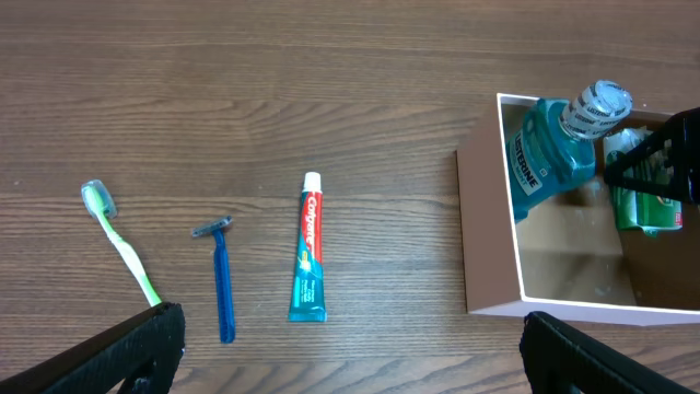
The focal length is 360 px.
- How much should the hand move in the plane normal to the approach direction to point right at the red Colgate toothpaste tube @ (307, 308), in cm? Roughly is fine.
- Left 4 centimetres, down 16 centimetres.
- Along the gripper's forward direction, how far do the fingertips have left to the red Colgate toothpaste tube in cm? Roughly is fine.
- About 18 centimetres.
